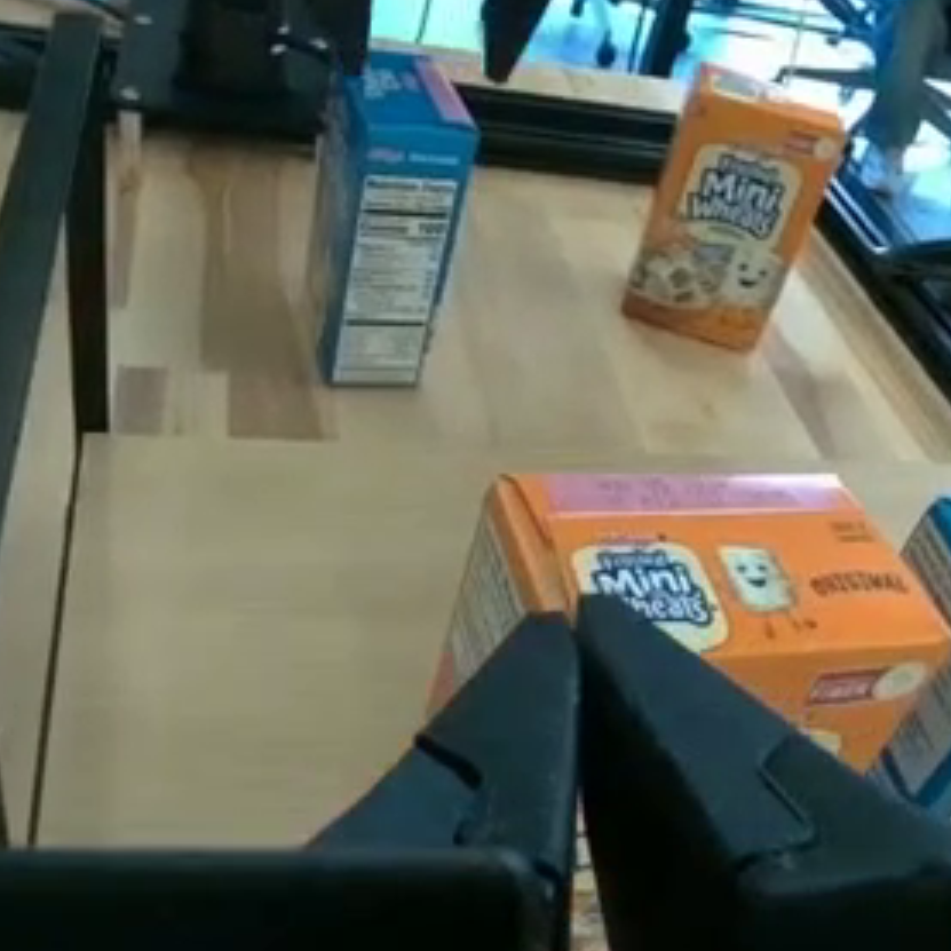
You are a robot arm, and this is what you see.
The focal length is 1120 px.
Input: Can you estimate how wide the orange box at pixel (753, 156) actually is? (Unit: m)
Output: Something like 0.08 meters.
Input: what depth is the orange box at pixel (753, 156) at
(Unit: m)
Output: I'd say 0.51 meters.
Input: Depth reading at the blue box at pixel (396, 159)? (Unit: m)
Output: 0.41 meters or so.
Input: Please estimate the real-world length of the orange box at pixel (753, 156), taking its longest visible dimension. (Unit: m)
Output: 0.12 meters end to end.
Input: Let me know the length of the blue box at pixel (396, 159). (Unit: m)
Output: 0.14 meters end to end.
